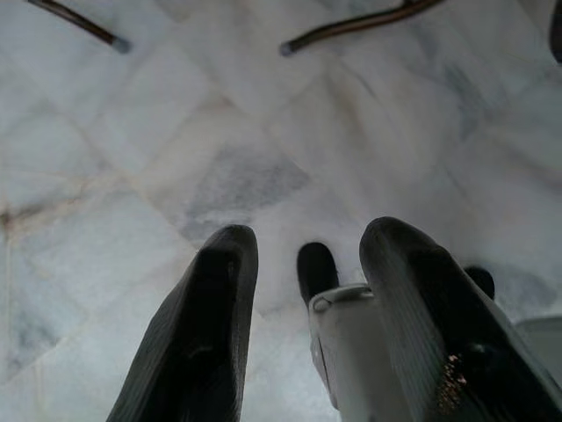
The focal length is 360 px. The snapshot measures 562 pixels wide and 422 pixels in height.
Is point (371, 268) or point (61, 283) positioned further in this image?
point (61, 283)

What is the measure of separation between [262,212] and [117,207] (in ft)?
0.927

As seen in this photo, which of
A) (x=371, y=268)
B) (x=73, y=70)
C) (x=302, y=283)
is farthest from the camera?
(x=73, y=70)

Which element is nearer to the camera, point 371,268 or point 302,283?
point 371,268

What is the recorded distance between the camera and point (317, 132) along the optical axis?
68.0cm

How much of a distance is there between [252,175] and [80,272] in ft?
1.240

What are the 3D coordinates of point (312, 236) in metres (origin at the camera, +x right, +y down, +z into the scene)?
(0.049, 0.045, 0.663)

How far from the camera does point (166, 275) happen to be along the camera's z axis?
2.187 feet

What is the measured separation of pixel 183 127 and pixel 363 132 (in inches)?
13.78

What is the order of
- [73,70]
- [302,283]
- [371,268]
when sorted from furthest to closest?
[73,70] > [302,283] > [371,268]

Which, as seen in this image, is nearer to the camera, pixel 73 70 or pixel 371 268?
pixel 371 268

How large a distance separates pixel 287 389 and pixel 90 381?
0.367m

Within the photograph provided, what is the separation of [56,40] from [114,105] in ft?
0.843

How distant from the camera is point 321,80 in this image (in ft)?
2.265

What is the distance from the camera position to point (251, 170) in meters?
0.677

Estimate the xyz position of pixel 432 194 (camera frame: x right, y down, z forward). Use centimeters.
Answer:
(27.5, -3.3, 66.5)

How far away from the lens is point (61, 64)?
77.8 centimetres

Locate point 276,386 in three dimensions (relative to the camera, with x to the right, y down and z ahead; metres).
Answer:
(-0.018, 0.314, 0.642)

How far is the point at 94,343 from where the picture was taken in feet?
2.174

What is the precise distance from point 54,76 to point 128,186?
335 millimetres

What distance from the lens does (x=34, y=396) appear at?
2.164 ft

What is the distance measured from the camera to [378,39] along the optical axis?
2.325 feet

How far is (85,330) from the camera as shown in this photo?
66.5 cm
